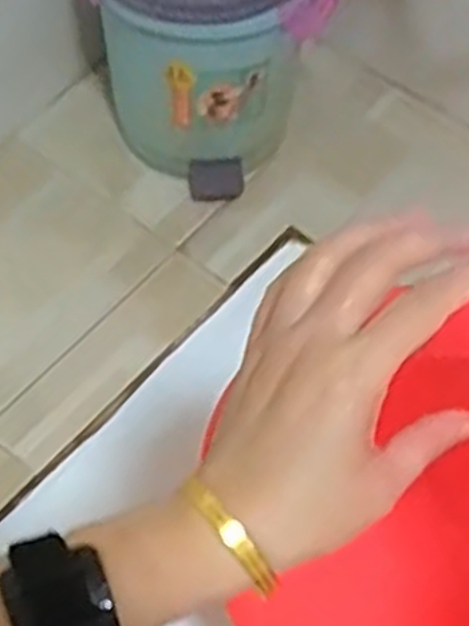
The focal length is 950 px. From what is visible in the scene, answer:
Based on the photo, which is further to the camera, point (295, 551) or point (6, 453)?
point (6, 453)

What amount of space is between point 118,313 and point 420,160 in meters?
0.42

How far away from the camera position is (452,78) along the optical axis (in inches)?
47.20

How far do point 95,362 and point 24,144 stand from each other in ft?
1.04

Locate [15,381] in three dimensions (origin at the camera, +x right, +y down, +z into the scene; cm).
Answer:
(-22.9, 7.2, 99.4)

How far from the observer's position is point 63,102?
1.21 meters

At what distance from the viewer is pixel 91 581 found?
1.064ft

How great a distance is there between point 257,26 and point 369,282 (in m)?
0.67

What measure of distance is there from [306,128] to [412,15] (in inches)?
6.92

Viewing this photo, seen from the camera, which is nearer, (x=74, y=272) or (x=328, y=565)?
(x=328, y=565)

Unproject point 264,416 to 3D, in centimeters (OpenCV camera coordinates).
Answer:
(1.1, 3.8, 35.0)

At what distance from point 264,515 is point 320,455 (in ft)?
0.10

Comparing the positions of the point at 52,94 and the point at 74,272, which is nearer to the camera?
the point at 74,272

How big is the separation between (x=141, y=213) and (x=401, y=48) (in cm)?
38.3

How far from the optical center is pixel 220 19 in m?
0.96

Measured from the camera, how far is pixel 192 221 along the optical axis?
1117 mm

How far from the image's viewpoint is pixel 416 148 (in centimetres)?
118.4

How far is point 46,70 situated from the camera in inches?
48.06

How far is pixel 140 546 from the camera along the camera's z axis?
330 millimetres

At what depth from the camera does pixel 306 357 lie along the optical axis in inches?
13.80

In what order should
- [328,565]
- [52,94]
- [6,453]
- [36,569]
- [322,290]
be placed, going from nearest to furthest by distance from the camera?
[36,569], [322,290], [328,565], [6,453], [52,94]

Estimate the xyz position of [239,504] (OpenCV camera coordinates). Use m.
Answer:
(0.002, 0.070, 0.342)

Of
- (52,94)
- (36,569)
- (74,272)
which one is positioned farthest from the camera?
(52,94)
